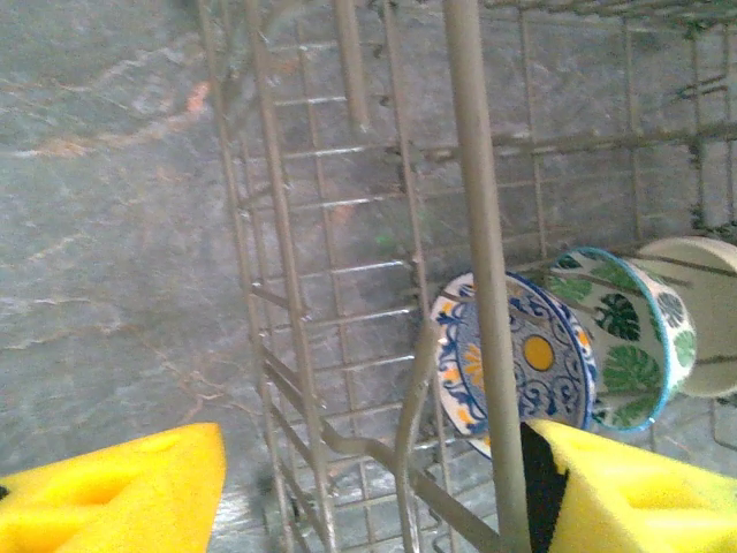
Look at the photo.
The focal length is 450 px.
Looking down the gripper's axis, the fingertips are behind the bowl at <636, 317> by 21.1 centimetres.
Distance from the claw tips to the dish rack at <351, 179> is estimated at 24.3 centimetres.
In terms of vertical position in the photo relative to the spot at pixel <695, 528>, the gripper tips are further up.
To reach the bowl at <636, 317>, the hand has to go right.
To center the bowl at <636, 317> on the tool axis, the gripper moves 19.1 centimetres right and 9.4 centimetres down.
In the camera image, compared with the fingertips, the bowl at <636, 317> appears higher.
